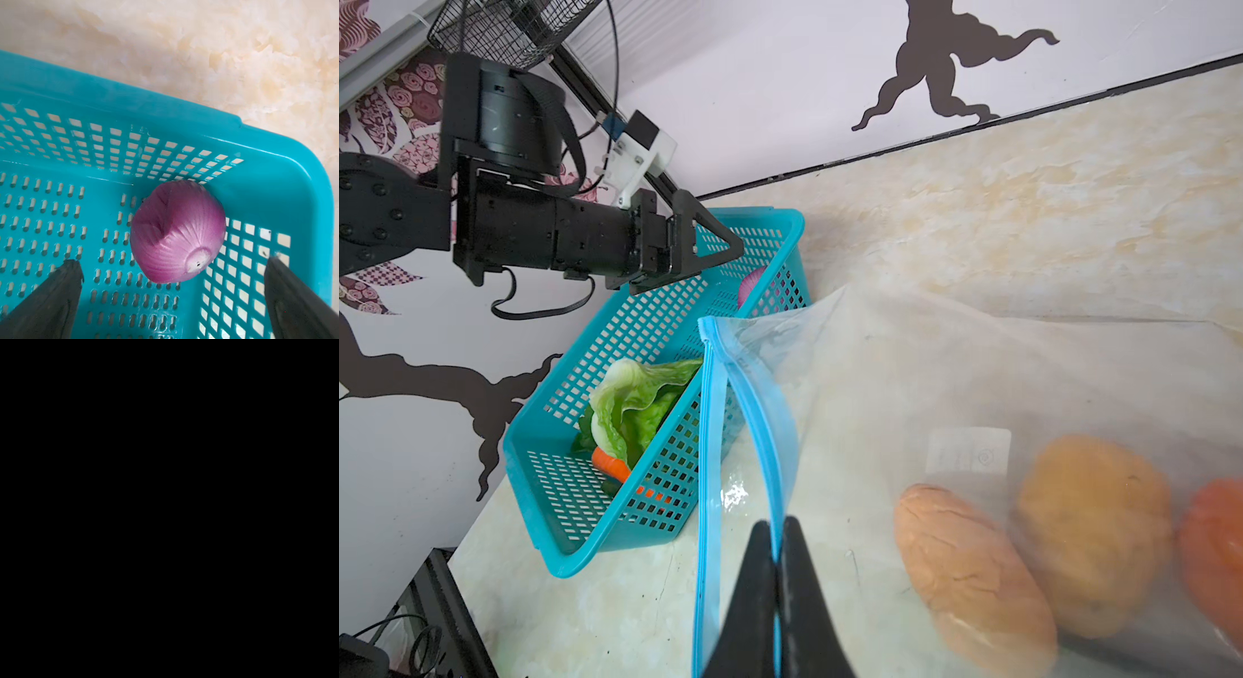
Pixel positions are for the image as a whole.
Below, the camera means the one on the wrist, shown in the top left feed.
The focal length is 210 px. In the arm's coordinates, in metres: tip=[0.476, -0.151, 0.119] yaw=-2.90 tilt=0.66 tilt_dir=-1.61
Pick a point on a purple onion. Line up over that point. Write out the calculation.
Purple onion: pixel (177, 233)
Going straight down, the gripper lands at: (154, 248)
Gap right in the image: about 0.015 m
Gap up in the image: about 0.009 m
Image right, in the arm's axes = (cos(yaw), sin(yaw)) = (cos(-2.90), sin(-2.90)) = (-0.971, -0.239)
Image up, in the arm's axes = (-sin(yaw), cos(yaw)) = (0.239, -0.971)
Move = gap right * image right + gap up * image up = 0.015 * (-0.971, -0.239) + 0.009 * (0.239, -0.971) = (-0.012, -0.012) m
Target = tip + move = (0.476, -0.151) + (-0.012, -0.012) = (0.464, -0.163) m
Distance to move = sqrt((-0.012)^2 + (-0.012)^2) = 0.017 m
Already lined up (within 0.02 m)? 0.017 < 0.02, so yes
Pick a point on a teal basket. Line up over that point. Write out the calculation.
Teal basket: pixel (288, 167)
Going straight down, the gripper lands at: (154, 248)
Gap right in the image: about 0.072 m
Gap up in the image: about 0.045 m
Image right, in the arm's axes = (cos(yaw), sin(yaw)) = (cos(-2.90), sin(-2.90)) = (-0.971, -0.239)
Image up, in the arm's axes = (-sin(yaw), cos(yaw)) = (0.239, -0.971)
Move = gap right * image right + gap up * image up = 0.072 * (-0.971, -0.239) + 0.045 * (0.239, -0.971) = (-0.059, -0.061) m
Target = tip + move = (0.476, -0.151) + (-0.059, -0.061) = (0.417, -0.212) m
Distance to move = sqrt((-0.059)^2 + (-0.061)^2) = 0.085 m
Already lined up (within 0.02 m)? 0.085 >= 0.02, so no
